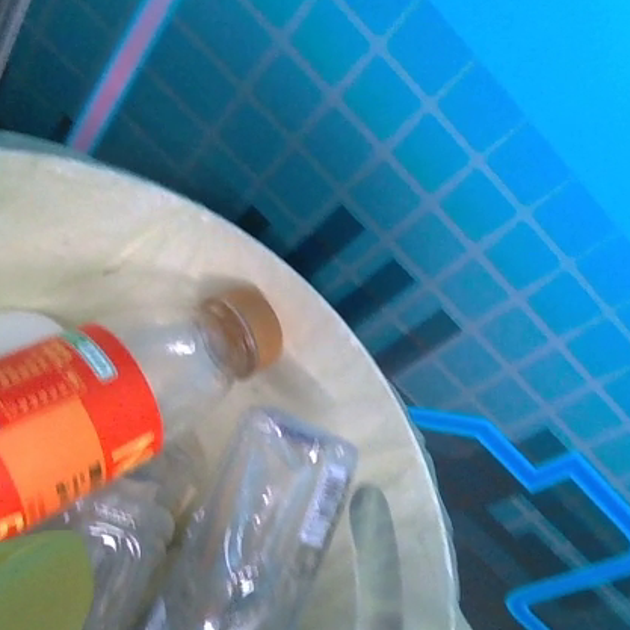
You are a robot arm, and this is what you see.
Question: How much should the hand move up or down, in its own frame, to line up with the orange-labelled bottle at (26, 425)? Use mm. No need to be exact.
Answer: 33 mm down.

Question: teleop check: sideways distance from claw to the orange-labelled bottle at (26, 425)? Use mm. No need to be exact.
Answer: 112 mm to the left.

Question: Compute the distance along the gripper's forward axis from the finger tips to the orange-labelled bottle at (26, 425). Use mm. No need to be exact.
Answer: Around 84 mm.

